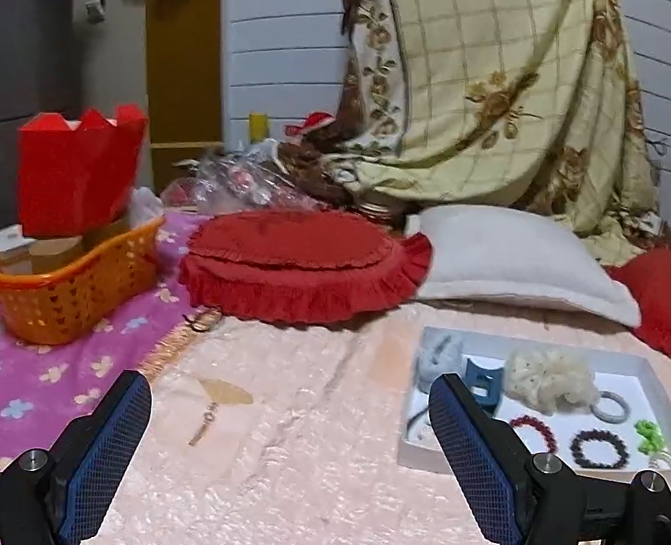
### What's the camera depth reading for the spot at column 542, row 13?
~34.3 inches

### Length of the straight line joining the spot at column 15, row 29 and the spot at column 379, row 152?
~47.5 inches

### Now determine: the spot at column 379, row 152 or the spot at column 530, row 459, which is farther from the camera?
the spot at column 379, row 152

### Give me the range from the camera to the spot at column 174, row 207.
~42.5 inches

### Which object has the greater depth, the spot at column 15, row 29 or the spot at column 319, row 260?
the spot at column 15, row 29

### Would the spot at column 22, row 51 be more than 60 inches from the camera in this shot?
no

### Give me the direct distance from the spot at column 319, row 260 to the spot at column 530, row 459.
~19.7 inches

